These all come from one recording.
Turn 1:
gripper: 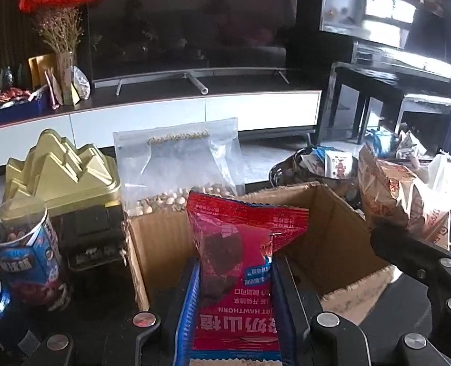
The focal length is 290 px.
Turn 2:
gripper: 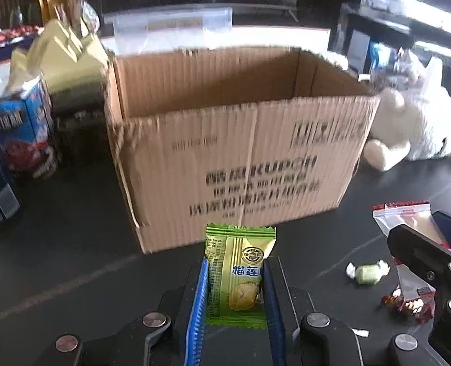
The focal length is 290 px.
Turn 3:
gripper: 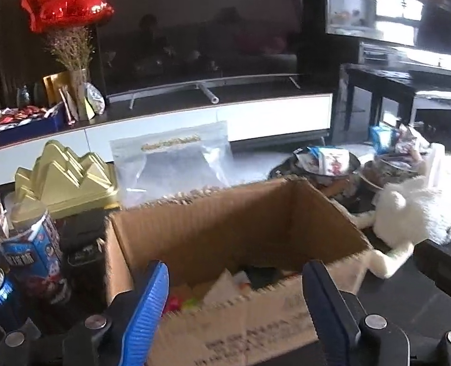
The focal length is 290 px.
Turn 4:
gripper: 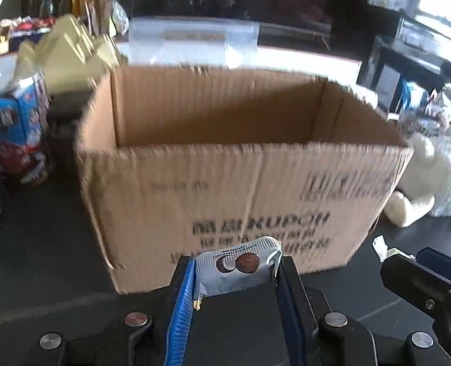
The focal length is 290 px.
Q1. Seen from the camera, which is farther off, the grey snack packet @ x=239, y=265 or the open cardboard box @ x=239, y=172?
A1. open cardboard box

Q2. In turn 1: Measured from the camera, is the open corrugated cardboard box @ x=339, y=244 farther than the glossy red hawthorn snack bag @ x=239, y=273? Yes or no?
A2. Yes.

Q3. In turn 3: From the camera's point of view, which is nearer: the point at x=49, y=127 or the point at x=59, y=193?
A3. point at x=59, y=193

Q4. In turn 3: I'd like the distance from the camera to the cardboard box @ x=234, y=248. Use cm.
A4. 38.0

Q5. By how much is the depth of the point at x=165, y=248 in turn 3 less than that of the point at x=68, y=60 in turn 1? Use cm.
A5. 86.6

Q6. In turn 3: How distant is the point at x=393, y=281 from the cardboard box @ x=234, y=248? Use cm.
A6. 25.1

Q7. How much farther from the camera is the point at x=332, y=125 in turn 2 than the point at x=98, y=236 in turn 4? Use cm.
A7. 5.4

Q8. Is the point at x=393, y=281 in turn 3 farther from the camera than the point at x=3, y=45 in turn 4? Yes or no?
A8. No.

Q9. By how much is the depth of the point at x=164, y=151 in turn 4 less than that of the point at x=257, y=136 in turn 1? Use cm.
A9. 140.0

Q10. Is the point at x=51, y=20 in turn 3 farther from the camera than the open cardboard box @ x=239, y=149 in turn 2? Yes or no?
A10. Yes.

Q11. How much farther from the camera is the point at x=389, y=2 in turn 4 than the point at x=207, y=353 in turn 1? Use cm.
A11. 116.6

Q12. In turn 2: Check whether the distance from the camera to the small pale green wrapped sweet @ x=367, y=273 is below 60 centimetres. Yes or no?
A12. Yes.

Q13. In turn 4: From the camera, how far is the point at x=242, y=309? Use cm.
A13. 23.7

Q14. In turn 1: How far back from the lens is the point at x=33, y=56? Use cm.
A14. 121.3

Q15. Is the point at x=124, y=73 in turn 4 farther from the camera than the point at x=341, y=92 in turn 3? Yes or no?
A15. No.

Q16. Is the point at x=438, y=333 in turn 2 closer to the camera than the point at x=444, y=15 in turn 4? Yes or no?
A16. Yes.

